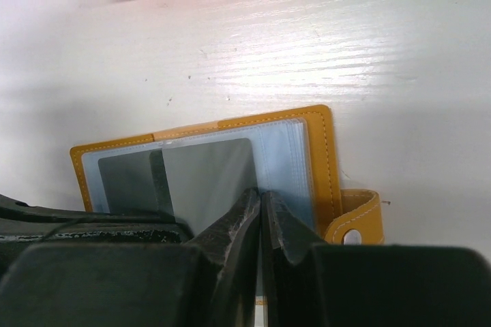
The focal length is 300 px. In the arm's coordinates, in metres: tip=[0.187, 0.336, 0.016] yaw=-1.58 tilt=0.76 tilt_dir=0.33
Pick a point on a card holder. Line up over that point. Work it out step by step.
Card holder: pixel (321, 153)
Going straight down, the gripper lands at: (260, 198)
Error right in the picture ≈ 0.029 m
Error up in the picture ≈ 0.024 m
Picture right, in the arm's axes = (cos(yaw), sin(yaw)) = (cos(-1.58), sin(-1.58)) = (-0.009, -1.000)
Picture up, in the arm's axes = (-sin(yaw), cos(yaw)) = (1.000, -0.009)
Move = error right * picture right + error up * picture up = 0.029 * (-0.009, -1.000) + 0.024 * (1.000, -0.009) = (0.024, -0.029) m
Target = tip + move = (0.187, 0.336) + (0.024, -0.029) = (0.211, 0.307) m
Distance to move = sqrt(0.024^2 + (-0.029)^2) = 0.038 m
Already lined up (within 0.02 m)? 0.038 >= 0.02, so no
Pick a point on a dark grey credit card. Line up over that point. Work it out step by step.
Dark grey credit card: pixel (211, 177)
Going straight down, the gripper lands at: (260, 198)
Error right in the picture ≈ -0.028 m
Error up in the picture ≈ 0.009 m
Picture right, in the arm's axes = (cos(yaw), sin(yaw)) = (cos(-1.58), sin(-1.58)) = (-0.009, -1.000)
Picture up, in the arm's axes = (-sin(yaw), cos(yaw)) = (1.000, -0.009)
Move = error right * picture right + error up * picture up = -0.028 * (-0.009, -1.000) + 0.009 * (1.000, -0.009) = (0.009, 0.028) m
Target = tip + move = (0.187, 0.336) + (0.009, 0.028) = (0.196, 0.364) m
Distance to move = sqrt(0.009^2 + 0.028^2) = 0.029 m
Already lined up (within 0.02 m)? 0.029 >= 0.02, so no
